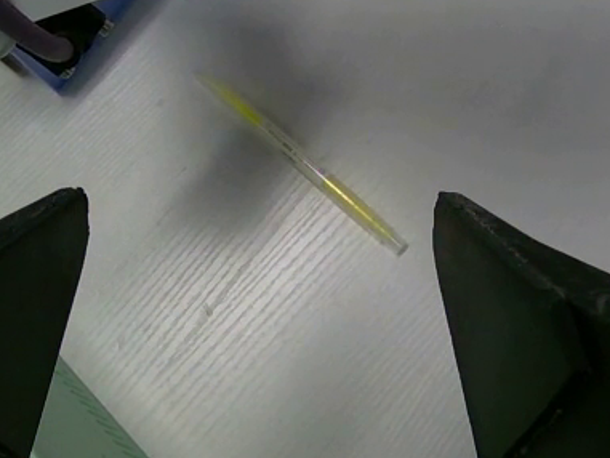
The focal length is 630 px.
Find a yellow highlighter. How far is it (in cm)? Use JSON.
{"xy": [268, 130], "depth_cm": 35.4}
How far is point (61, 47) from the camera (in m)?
0.18
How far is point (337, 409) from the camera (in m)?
0.30
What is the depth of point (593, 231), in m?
0.32
